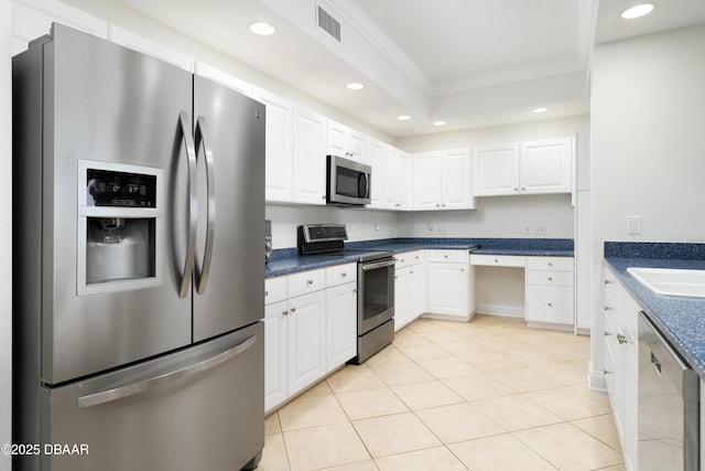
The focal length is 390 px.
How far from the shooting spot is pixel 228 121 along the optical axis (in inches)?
64.7

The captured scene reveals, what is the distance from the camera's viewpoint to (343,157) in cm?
353

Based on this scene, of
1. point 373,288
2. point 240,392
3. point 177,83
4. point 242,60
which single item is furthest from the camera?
point 373,288

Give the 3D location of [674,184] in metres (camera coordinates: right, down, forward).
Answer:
(2.03, -0.32, 2.46)

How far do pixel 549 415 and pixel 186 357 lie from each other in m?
2.10

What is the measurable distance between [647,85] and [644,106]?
13cm

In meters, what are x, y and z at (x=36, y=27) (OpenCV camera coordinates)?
(-1.17, -0.77, 1.45)

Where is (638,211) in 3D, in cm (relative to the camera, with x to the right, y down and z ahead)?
(186, -16, 254)

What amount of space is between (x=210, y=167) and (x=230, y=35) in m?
1.42

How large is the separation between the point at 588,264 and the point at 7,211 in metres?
4.28

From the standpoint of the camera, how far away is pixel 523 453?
76.9 inches

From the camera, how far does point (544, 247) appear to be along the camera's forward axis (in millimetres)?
4660

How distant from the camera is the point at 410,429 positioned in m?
2.20

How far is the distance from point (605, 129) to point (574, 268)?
1819mm

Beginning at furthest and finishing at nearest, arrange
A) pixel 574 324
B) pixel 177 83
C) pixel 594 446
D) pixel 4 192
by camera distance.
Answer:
pixel 574 324
pixel 594 446
pixel 177 83
pixel 4 192

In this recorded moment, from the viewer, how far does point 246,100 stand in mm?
1738

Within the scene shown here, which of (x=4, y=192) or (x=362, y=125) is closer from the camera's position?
(x=4, y=192)

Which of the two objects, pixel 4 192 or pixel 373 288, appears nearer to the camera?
pixel 4 192

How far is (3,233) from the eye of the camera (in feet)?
3.76

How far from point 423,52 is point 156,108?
9.68 feet

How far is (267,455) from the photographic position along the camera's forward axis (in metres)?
1.96

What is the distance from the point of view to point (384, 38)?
3.33 meters

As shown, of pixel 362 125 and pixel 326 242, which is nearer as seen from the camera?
pixel 326 242
